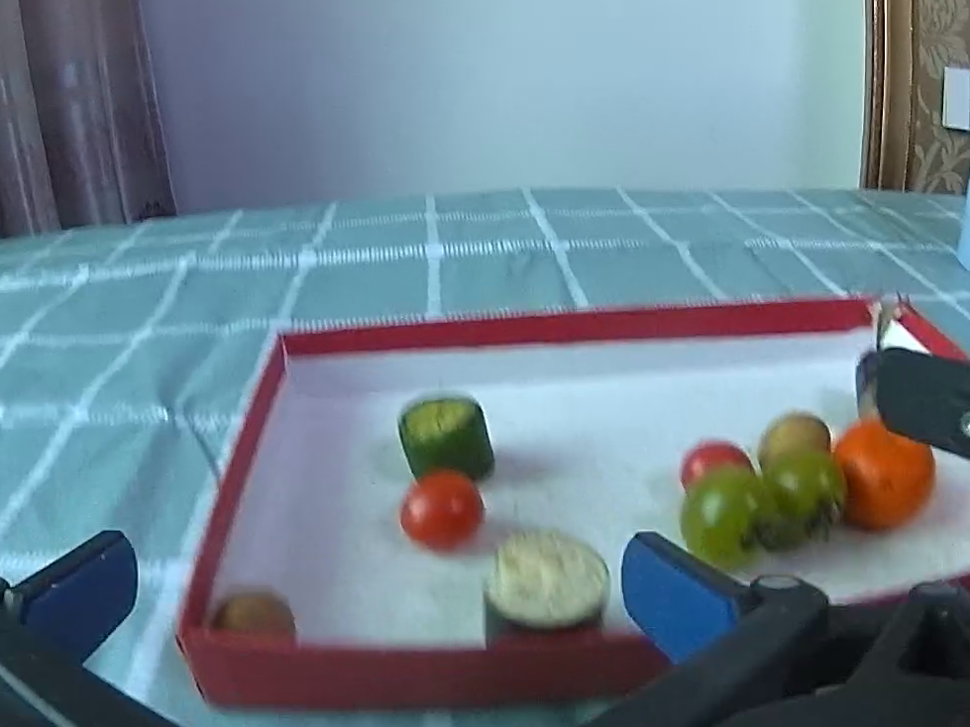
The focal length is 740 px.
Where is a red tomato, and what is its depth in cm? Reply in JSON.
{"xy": [442, 511], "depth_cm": 24.0}
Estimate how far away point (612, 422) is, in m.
0.31
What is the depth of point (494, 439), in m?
0.30
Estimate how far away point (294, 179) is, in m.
1.29
